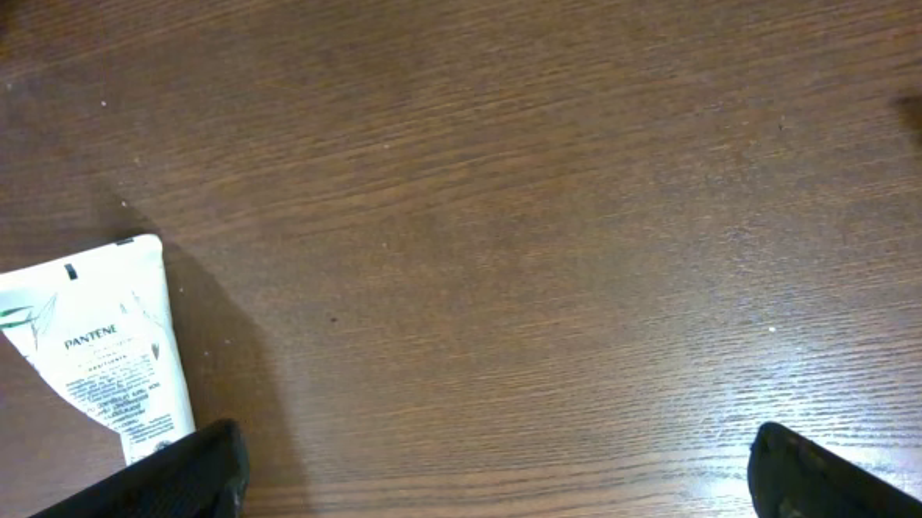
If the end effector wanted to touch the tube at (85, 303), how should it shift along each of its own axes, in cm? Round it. left: 20, down: 5, forward: 14
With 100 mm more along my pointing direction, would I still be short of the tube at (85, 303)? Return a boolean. true
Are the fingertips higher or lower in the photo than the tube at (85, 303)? lower
